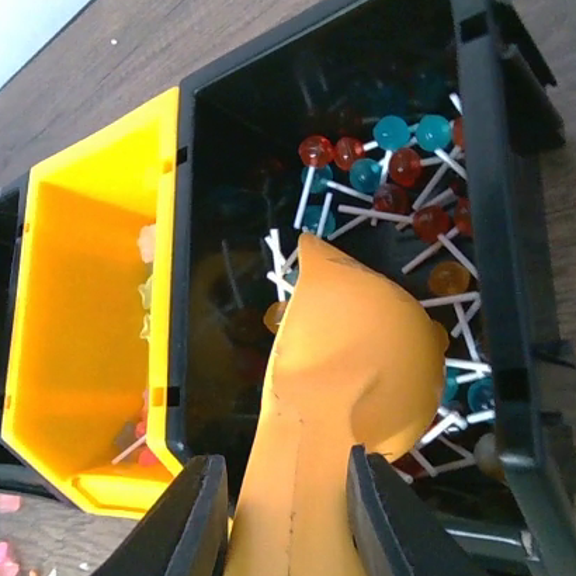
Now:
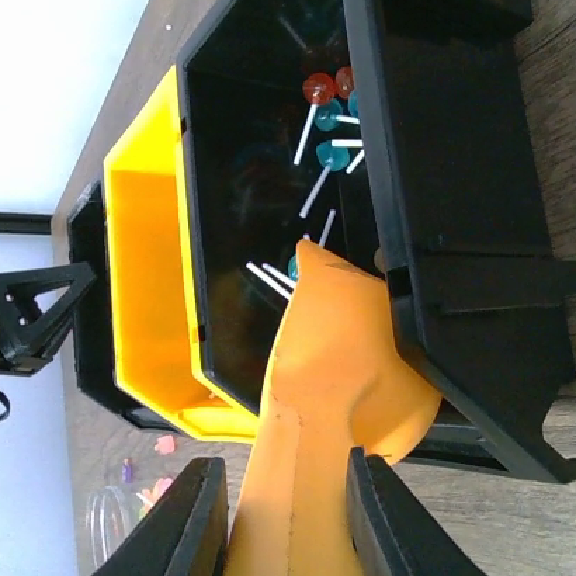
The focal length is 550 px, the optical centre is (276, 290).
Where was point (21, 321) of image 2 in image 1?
out of view
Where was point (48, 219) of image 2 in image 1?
out of view
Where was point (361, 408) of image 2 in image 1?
moved
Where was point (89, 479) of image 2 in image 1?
out of view
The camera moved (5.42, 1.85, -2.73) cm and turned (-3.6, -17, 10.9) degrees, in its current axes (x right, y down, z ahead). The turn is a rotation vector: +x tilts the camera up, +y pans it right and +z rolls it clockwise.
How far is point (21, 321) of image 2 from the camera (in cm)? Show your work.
In image 1: out of view, so can't triangulate
Depth by eye ≈ 40.5 cm
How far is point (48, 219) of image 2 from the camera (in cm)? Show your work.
In image 1: out of view, so can't triangulate
Depth by eye ≈ 96.8 cm
